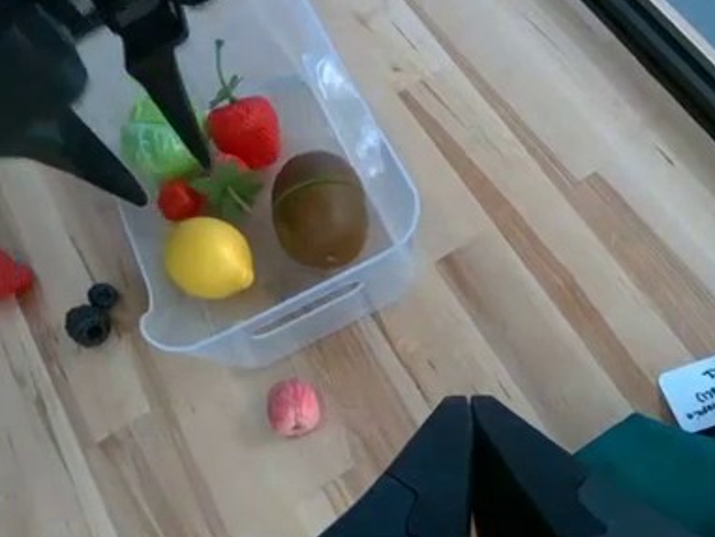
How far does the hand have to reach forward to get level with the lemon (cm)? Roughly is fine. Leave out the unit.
23
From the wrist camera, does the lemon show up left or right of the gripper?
left
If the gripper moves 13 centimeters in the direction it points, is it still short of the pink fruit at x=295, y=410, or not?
yes
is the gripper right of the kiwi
yes
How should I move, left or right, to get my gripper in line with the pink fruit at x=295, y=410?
left
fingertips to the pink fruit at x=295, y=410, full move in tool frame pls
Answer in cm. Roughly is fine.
left: 7, down: 11 and forward: 19
